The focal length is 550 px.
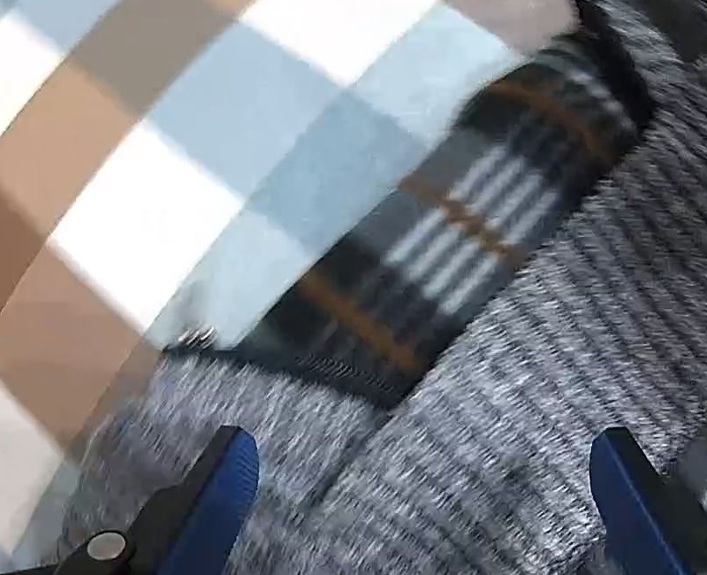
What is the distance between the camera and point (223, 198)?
18.1 centimetres

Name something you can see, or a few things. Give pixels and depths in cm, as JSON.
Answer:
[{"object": "checked tablecloth", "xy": [70, 118], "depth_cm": 18.6}]

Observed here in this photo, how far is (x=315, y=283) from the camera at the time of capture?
0.174 metres

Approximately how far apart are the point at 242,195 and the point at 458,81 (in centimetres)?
8.7

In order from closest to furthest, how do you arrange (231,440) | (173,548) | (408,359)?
(173,548) < (231,440) < (408,359)

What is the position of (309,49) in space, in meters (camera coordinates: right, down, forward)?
(-0.018, -0.087, 0.188)

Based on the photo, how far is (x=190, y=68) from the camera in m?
0.188

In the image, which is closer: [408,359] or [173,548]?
[173,548]

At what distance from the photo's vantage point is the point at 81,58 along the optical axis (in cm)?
19.0

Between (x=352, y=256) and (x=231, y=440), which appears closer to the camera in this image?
(x=231, y=440)

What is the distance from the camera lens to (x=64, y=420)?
17.1 cm

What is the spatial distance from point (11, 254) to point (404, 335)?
150mm

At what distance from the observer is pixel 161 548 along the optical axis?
7.6 cm

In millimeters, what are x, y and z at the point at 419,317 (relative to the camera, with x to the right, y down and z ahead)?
(20, 9, 168)

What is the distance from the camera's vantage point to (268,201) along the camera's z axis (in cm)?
18.1

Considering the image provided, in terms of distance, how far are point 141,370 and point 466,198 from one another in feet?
0.402

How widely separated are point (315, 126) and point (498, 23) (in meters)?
0.085

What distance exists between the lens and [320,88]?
0.185 m
